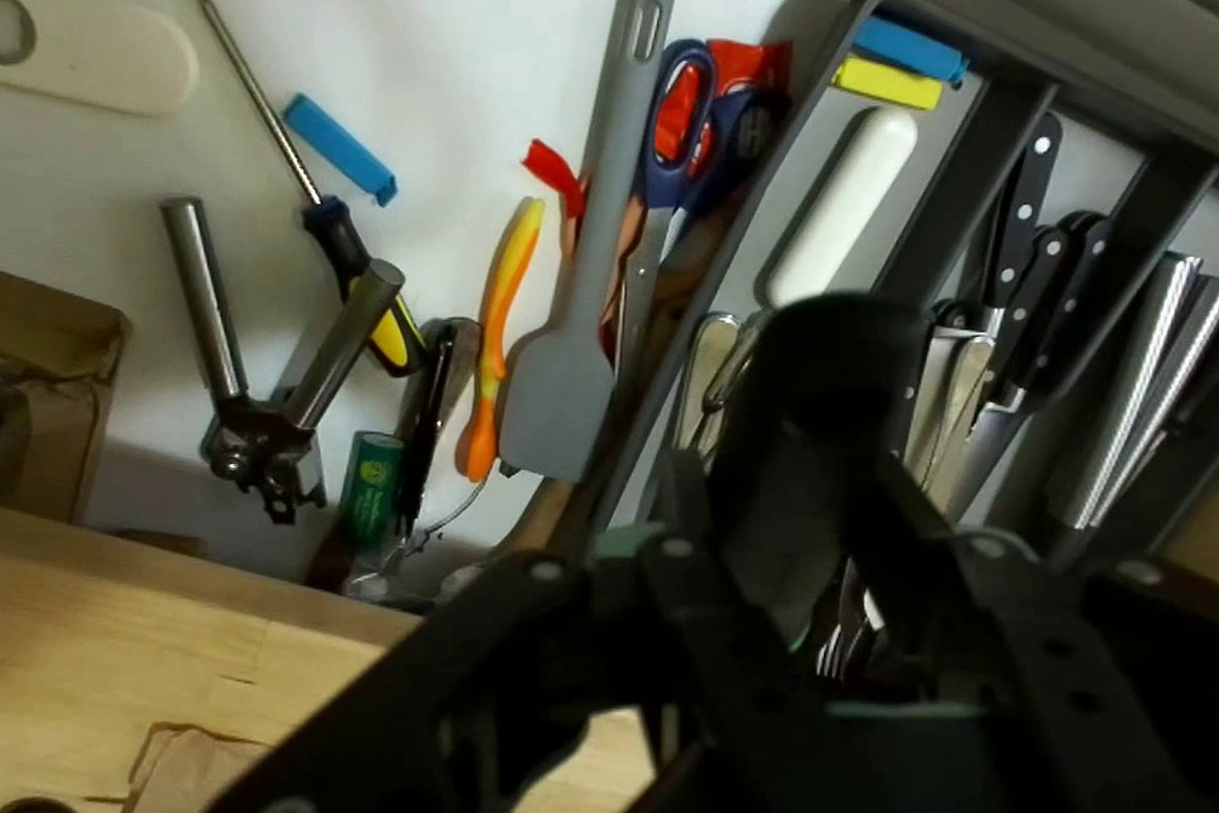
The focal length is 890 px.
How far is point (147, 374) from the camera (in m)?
0.478
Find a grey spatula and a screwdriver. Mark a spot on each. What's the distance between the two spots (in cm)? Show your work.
Grey spatula: pixel (561, 373), depth ≈ 48.2 cm
Screwdriver: pixel (399, 347), depth ≈ 45.6 cm
Offset across the image ≈ 8.3 cm
Depth offset = 48.2 - 45.6 = 2.6 cm
Distance = sqrt(offset across the image^2 + depth offset^2) = sqrt(8.3^2 + 2.6^2) = 8.7 cm
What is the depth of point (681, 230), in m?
0.461
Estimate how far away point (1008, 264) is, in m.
0.470
